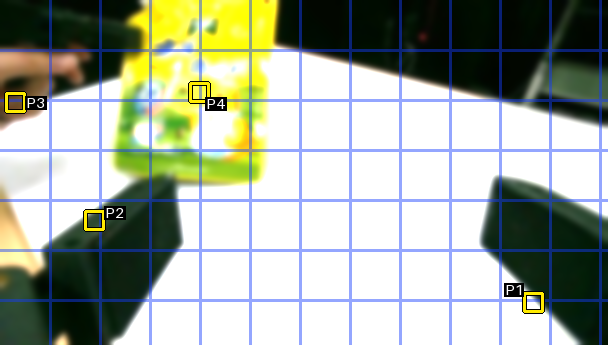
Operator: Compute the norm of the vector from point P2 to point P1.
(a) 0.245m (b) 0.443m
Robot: (a)
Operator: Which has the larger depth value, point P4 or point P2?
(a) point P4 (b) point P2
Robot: (a)
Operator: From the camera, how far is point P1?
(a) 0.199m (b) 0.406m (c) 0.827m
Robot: (a)
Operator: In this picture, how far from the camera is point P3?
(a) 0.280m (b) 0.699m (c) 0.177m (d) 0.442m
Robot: (a)
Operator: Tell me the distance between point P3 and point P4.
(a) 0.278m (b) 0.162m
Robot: (b)
